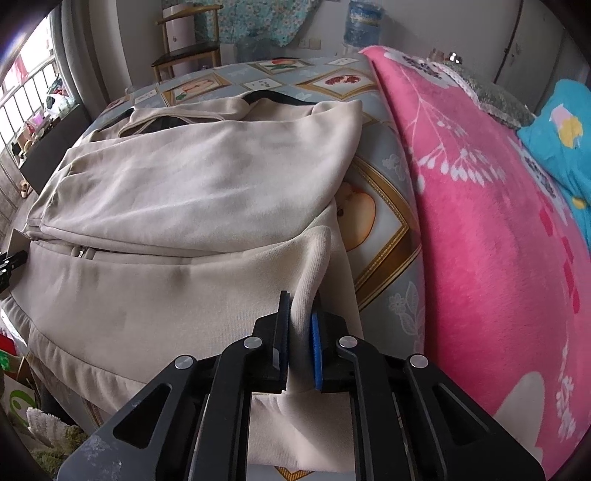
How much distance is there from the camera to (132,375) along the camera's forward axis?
10.3cm

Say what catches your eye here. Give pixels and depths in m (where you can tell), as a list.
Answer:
- blue cloth [562, 141]
- jacket [192, 185]: 0.175 m
- pink floral blanket [480, 222]: 0.156 m
- table cloth [388, 229]: 0.160 m

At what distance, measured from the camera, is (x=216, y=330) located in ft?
0.402

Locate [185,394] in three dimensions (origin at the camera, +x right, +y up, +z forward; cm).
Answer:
(-3.4, -4.5, 5.0)

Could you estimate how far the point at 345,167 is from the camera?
17.7 cm

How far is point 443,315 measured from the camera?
0.460 feet

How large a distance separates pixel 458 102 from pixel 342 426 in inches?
21.36

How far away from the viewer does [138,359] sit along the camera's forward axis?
11.0 cm

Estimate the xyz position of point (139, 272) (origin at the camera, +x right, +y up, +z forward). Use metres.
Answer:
(-0.121, -0.023, 0.136)

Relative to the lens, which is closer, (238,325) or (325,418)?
(325,418)

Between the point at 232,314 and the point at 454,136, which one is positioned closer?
the point at 232,314

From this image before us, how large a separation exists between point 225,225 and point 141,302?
0.281ft

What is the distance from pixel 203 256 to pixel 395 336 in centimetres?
13.7

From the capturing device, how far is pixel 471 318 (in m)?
0.124

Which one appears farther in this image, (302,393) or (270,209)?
(270,209)

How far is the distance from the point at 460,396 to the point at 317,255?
93mm

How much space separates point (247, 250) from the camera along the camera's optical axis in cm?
14.2

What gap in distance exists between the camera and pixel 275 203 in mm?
155
